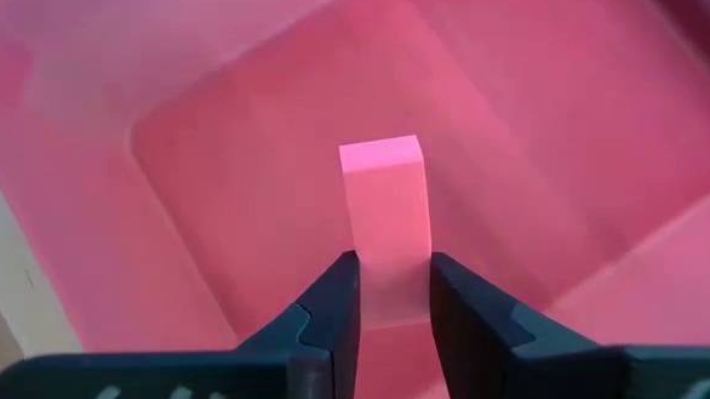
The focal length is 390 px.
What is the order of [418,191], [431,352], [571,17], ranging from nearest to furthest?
[418,191] < [431,352] < [571,17]

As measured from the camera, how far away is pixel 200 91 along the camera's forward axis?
0.588 ft

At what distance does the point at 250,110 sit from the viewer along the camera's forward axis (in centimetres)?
17.8

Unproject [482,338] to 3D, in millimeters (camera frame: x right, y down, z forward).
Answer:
(23, 25, 68)

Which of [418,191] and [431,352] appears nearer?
[418,191]

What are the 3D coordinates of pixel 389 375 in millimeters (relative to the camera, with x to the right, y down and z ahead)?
(14, 71, 158)

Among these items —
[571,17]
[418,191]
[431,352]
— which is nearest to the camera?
[418,191]

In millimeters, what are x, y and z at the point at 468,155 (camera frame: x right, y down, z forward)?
(50, -19, 173)

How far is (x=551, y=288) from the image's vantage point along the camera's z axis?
0.163 metres

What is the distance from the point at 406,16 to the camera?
0.183 m

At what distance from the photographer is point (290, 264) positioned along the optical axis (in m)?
0.167

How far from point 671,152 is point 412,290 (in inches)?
5.88

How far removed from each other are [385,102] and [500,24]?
6.6 cm

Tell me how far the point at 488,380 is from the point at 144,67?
174 millimetres

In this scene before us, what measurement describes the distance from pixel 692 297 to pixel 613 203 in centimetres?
5.0

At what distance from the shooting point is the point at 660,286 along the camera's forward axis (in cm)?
16.1

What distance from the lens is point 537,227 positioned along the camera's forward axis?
16.7cm

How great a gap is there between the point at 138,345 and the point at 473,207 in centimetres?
15.2

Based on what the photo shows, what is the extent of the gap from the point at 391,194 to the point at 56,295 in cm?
15.9

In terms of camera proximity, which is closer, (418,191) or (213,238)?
(418,191)

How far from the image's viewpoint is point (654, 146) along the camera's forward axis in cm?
17.1

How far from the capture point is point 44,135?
13.9 centimetres

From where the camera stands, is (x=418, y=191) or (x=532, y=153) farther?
(x=532, y=153)
